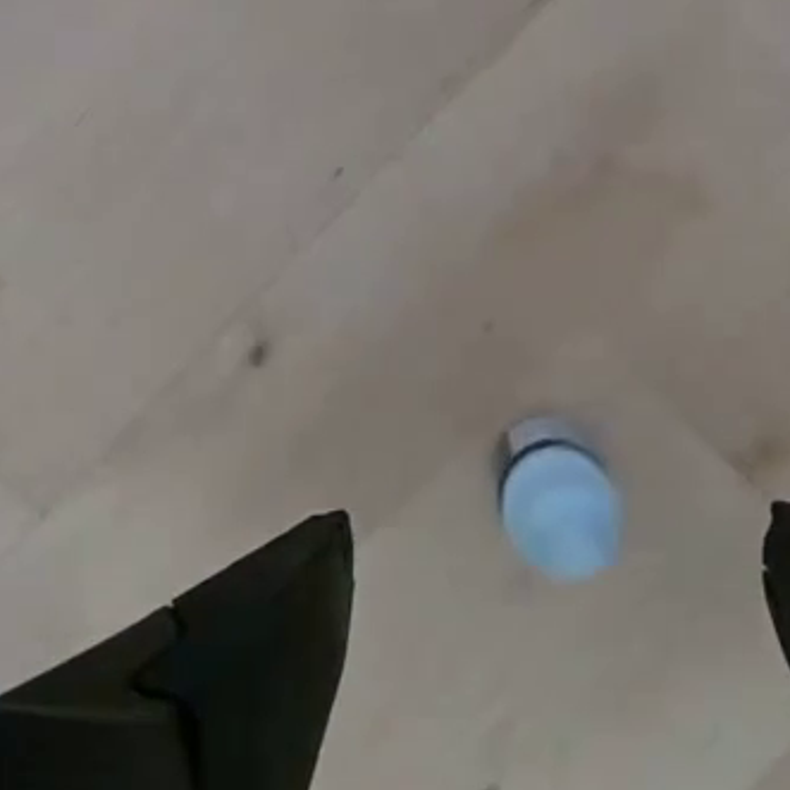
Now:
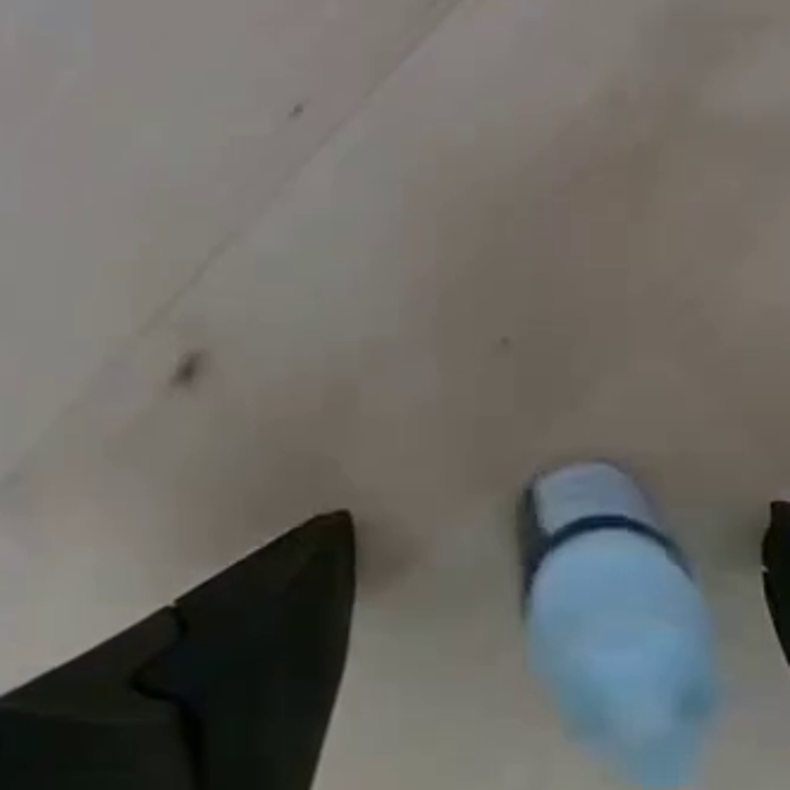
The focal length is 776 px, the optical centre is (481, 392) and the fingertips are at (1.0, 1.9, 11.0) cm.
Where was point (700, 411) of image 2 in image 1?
[625, 374]
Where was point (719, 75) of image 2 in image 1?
[633, 147]
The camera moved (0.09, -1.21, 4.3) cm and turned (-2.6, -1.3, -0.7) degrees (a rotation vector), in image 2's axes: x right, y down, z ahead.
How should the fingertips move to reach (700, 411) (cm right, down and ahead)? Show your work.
Match in image 1: (625, 374)
Lens distortion: small
Without the rotation = (625, 374) rotated by (2.6, 1.3, 0.7) degrees = (644, 340)
Disparity in y = 340 - 411 = -71 px
Pixels from centre = 340 - 392 = -52 px
Depth = (focal length * move down - pixels from centre * move ahead) / disparity = (776 * (-1.21) - (-52) * 4.3) / (-71) = (-938.96 - (-223.6)) / (-71) = -715.36 / (-71) = 10.1 cm
Right of the camera = (x - centre x) * depth / focal length = (700 - 481) * 10.1 / 776 = 2.9 cm
Down from the camera = (y - centre y) * depth / focal length = (411 - 392) * 10.1 / 776 = 0.2 cm
From the fingertips = (right, down, depth) - fingertips = (2.9, 0.2, 10.1) - (1.0, 1.9, 11.0) = (1.9, -1.7, -0.9) cm
Between the fingers? no
